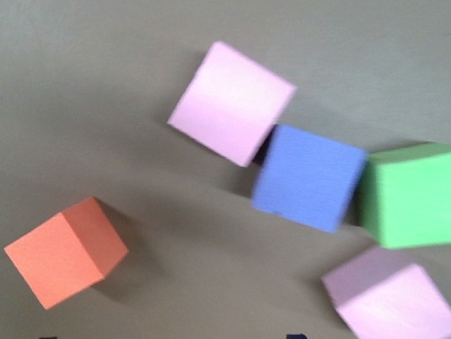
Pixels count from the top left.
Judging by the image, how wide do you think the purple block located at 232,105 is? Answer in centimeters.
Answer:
approximately 6.0 centimeters
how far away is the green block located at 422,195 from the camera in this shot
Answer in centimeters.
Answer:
approximately 24.9 centimeters
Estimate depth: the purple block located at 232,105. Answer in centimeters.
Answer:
approximately 25.4 centimeters
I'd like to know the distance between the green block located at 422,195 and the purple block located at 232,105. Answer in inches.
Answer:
approximately 5.4 inches
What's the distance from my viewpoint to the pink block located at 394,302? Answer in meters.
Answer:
approximately 0.266 meters
